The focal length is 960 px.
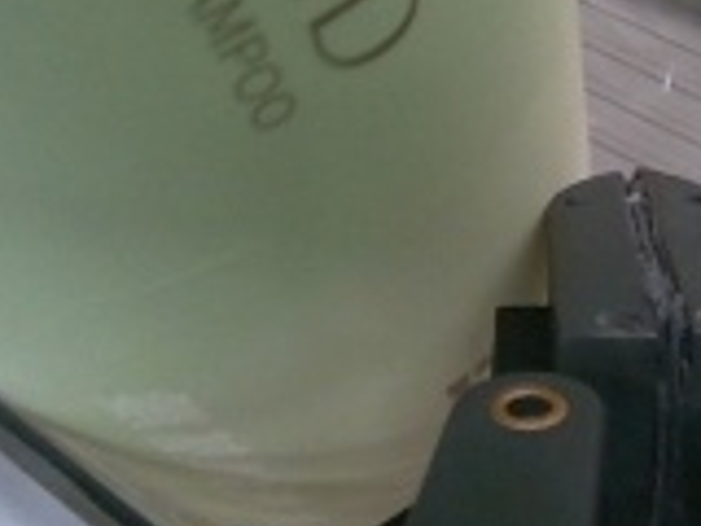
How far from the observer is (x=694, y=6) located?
19.6 centimetres

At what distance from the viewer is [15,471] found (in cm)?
18.6

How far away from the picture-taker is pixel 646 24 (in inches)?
7.76

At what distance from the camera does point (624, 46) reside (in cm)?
19.6
